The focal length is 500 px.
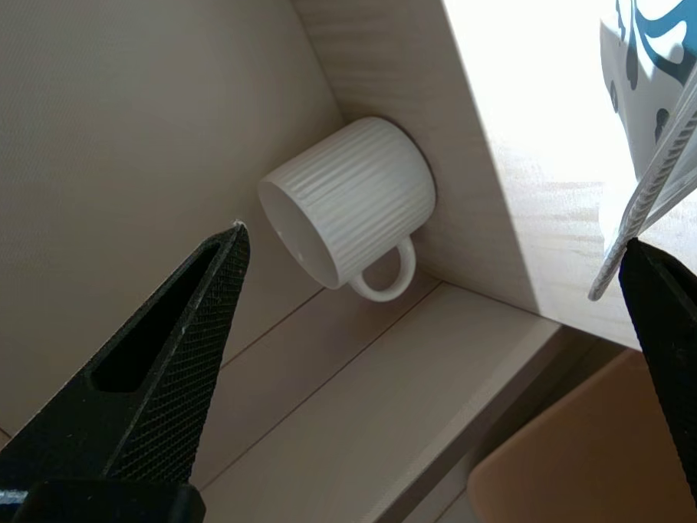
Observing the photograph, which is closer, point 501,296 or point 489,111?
point 489,111

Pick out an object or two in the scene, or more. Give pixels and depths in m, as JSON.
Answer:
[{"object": "white ribbed mug", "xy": [348, 205], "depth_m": 0.322}]

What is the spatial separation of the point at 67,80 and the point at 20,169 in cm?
5.9

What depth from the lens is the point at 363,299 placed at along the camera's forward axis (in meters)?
0.420

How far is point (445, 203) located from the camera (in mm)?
361

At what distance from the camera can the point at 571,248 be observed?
0.929 ft

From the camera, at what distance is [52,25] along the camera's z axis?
0.986 ft

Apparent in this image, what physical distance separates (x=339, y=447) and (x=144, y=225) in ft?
0.644

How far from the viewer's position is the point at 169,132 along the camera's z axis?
341mm

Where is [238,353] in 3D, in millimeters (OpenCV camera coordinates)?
(-85, 71, 397)

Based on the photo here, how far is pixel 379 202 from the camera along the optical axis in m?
0.332

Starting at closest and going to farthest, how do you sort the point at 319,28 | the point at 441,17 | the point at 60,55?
1. the point at 441,17
2. the point at 60,55
3. the point at 319,28

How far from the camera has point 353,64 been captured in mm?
353

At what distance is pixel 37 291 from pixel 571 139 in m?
0.321

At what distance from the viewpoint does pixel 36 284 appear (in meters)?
0.322

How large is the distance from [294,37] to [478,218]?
18.7cm

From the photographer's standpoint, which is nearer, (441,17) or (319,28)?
(441,17)

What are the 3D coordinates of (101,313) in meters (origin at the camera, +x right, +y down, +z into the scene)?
(-0.161, 0.034, 0.343)
